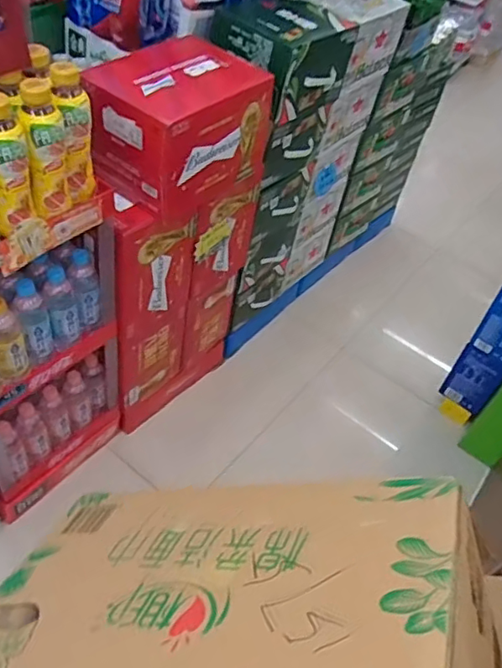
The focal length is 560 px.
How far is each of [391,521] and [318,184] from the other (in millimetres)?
1202

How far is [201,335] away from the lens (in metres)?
1.517

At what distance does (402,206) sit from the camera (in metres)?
2.376

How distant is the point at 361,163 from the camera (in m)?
1.768

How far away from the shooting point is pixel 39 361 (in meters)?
1.072

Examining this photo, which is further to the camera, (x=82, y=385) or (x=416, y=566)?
(x=82, y=385)

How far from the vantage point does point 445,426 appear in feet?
5.623

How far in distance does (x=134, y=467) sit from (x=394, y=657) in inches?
45.70

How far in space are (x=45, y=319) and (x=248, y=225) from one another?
551mm

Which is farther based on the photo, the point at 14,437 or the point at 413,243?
the point at 413,243

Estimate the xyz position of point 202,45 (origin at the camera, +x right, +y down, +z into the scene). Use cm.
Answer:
(-9.9, -59.1, 114.6)

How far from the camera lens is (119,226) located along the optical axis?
1.014 metres

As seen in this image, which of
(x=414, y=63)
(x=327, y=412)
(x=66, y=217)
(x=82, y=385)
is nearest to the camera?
(x=66, y=217)

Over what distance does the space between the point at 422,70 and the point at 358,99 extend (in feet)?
1.218

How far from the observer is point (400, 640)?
0.425 m

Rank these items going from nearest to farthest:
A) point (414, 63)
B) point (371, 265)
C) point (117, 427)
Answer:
1. point (117, 427)
2. point (414, 63)
3. point (371, 265)

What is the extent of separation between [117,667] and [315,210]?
4.536 ft

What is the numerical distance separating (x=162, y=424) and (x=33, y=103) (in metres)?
0.965

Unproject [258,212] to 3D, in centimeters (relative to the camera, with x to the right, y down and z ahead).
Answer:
(1.7, -30.0, 137.6)

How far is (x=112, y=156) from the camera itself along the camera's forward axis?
1056mm

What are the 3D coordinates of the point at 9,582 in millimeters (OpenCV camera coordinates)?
(-300, 309, 686)

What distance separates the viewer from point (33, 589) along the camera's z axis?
647 millimetres

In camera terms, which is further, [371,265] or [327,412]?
[371,265]
